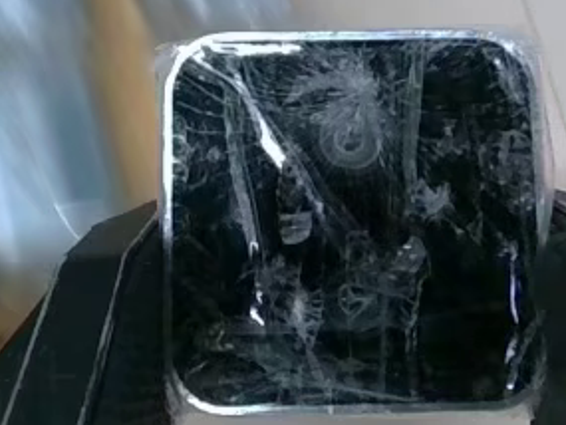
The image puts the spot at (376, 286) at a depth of 86 millimeters.
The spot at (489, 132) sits 86 millimeters from the camera.
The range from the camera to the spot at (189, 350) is 86 millimeters.
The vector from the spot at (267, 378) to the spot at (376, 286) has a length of 15 millimeters.
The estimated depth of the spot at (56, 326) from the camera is 70 millimeters.
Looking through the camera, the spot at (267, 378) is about 86 millimeters away.
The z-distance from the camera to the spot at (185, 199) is 87 millimeters.
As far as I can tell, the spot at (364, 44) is 87 millimeters from the camera.
